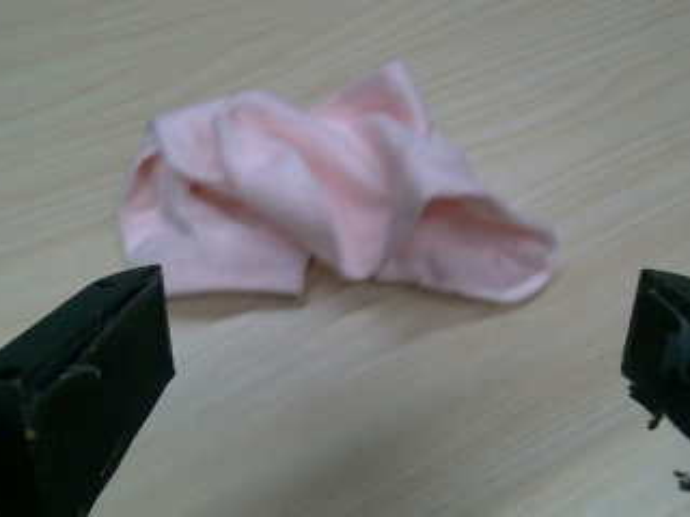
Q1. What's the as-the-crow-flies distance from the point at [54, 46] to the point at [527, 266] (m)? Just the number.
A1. 0.256

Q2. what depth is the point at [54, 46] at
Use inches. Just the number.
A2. 9.6

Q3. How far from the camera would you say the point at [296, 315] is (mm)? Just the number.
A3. 172

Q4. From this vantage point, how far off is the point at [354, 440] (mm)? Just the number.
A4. 152

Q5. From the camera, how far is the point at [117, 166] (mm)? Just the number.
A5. 205

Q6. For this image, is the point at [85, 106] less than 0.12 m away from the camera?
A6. No.

